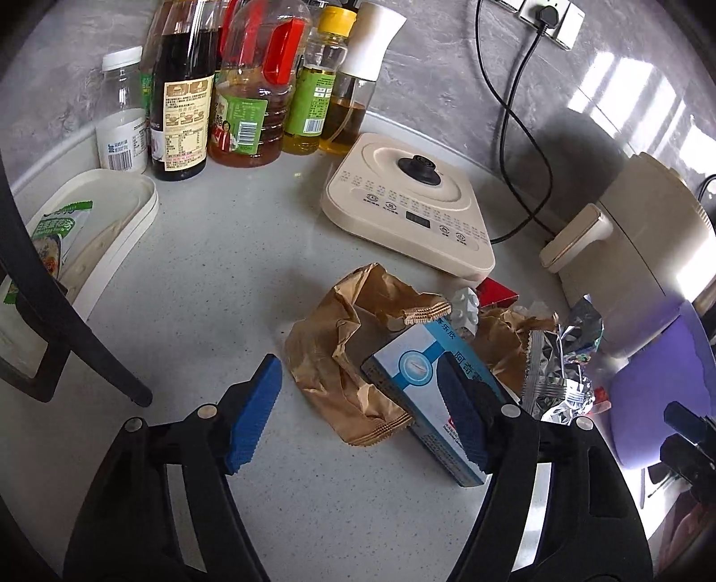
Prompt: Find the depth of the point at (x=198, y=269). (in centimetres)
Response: 16.4

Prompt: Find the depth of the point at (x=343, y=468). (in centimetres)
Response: 12.2

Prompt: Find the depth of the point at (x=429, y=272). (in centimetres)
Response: 23.8

